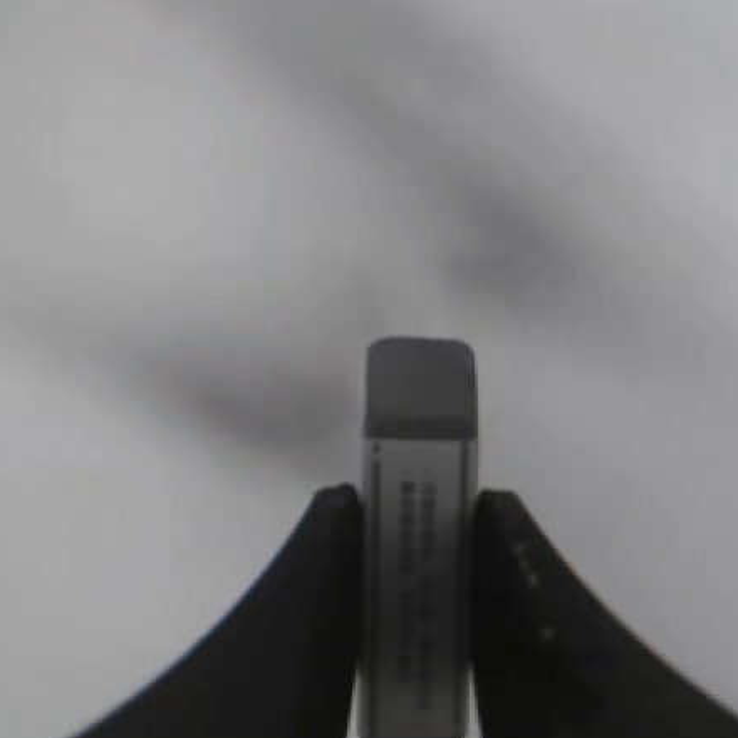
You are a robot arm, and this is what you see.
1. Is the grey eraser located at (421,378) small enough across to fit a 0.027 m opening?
yes
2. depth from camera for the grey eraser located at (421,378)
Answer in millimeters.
112
